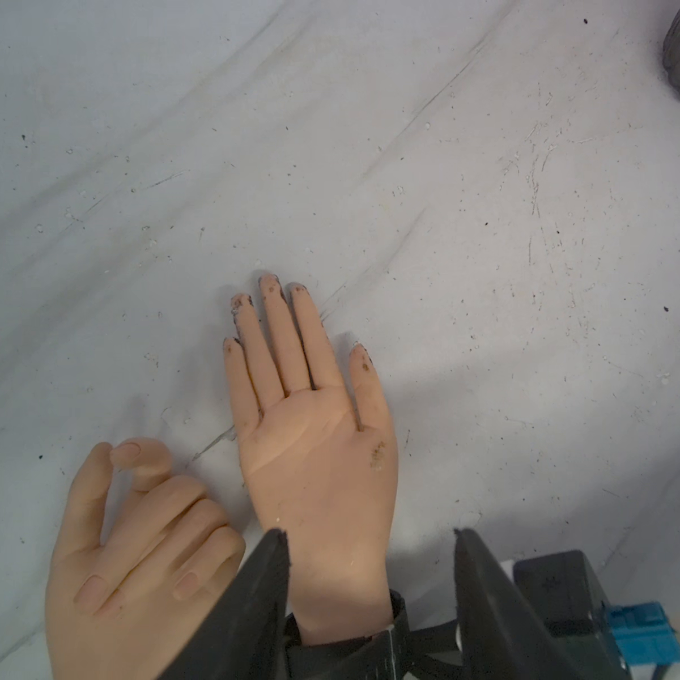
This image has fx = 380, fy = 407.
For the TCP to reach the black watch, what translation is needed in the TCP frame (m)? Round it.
Left by 0.00 metres, down by 0.11 metres, forward by 0.03 metres

